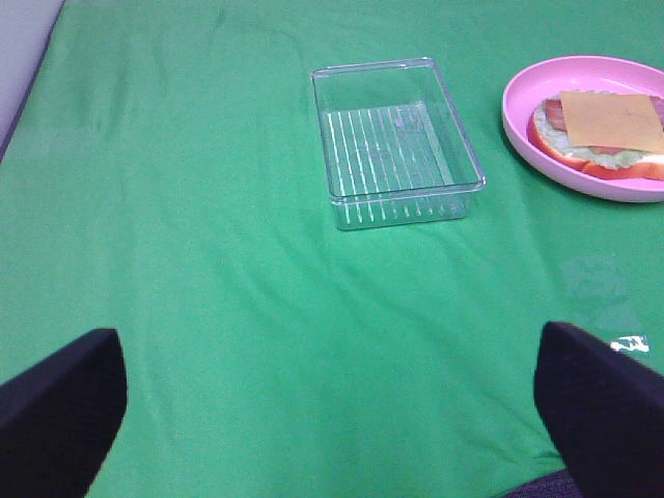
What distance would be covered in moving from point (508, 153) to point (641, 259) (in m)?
0.157

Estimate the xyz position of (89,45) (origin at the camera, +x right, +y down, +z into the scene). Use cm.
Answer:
(-31.1, -23.5, 66.9)

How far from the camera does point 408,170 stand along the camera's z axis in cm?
50.9

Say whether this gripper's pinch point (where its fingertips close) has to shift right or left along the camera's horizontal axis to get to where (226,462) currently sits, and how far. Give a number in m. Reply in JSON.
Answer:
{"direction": "left", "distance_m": 0.068}

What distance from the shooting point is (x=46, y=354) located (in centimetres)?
39.3

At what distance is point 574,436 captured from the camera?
106mm

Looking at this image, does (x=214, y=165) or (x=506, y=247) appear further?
(x=214, y=165)

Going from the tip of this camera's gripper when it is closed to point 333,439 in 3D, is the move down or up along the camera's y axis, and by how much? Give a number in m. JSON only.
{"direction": "down", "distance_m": 0.112}

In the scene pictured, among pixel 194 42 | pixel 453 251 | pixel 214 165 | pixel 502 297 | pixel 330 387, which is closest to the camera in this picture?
pixel 330 387

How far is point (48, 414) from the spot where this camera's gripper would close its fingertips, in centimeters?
5.8

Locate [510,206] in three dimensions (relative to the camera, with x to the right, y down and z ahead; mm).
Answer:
(167, -18, 476)

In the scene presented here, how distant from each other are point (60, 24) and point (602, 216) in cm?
70.8

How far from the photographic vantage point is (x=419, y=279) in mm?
427

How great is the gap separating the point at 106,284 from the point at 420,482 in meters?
0.289

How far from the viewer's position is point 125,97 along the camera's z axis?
0.596 m

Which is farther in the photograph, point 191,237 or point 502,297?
point 191,237

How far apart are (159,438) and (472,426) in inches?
8.39

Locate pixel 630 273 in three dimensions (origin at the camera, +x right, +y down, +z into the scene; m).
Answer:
(0.247, 0.039, 0.426)

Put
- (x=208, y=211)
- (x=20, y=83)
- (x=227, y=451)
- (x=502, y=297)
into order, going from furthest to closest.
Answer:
(x=20, y=83) → (x=208, y=211) → (x=502, y=297) → (x=227, y=451)

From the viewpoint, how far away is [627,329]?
0.394 m

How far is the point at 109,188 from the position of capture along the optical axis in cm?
50.4

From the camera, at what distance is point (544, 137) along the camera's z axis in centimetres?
49.7

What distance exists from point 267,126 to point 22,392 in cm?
49.2

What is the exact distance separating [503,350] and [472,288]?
5.5 cm

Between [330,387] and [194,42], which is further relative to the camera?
[194,42]

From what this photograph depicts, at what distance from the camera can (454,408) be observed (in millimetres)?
359

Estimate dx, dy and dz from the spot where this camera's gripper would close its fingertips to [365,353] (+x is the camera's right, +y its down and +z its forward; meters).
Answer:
(0.027, 0.064, 0.266)
